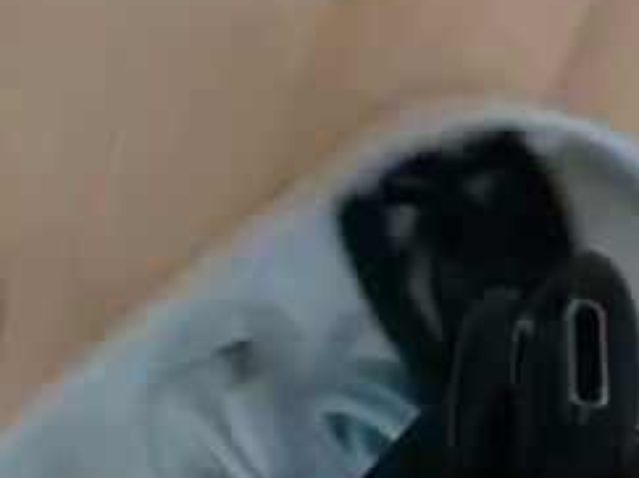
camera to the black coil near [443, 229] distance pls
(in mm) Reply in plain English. The camera is 162 millimeters from the black coil near [443, 229].
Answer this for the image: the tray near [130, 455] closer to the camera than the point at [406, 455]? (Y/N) N
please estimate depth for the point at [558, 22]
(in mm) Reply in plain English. It's about 157 millimeters away.
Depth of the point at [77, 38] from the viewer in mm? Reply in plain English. Estimated at 164 millimeters.
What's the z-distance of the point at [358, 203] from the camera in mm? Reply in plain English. I'd say 164 millimeters.
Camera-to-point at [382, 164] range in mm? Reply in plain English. The depth is 162 millimeters.
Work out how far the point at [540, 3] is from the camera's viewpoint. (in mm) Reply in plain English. It's 156 millimeters away.
